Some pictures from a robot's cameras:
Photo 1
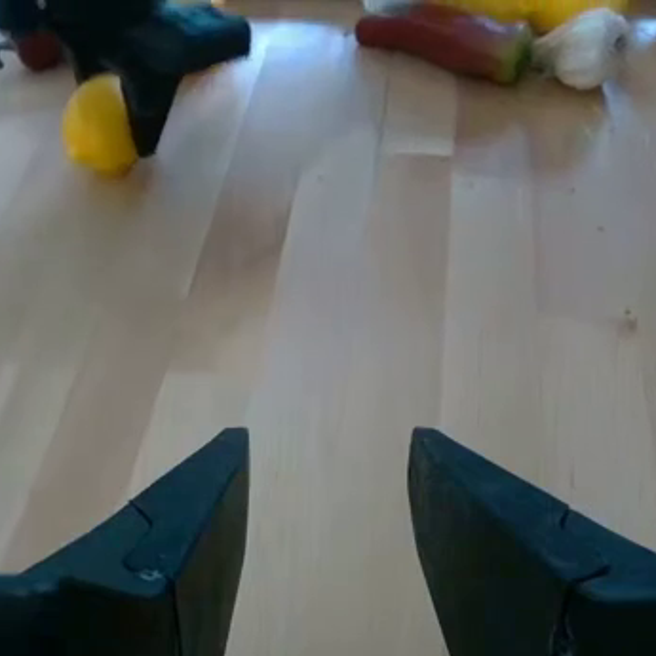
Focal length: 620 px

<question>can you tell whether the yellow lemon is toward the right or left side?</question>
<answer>Left</answer>
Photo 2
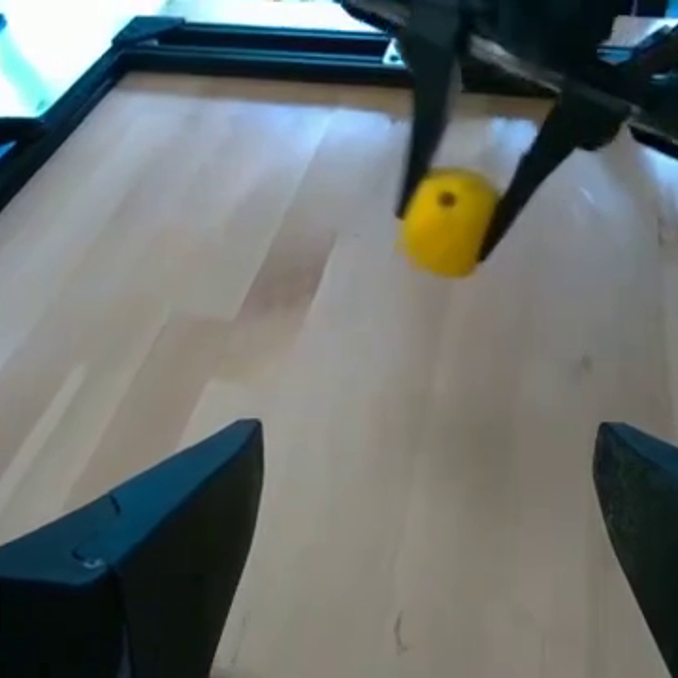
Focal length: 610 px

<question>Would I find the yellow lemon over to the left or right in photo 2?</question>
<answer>Right</answer>
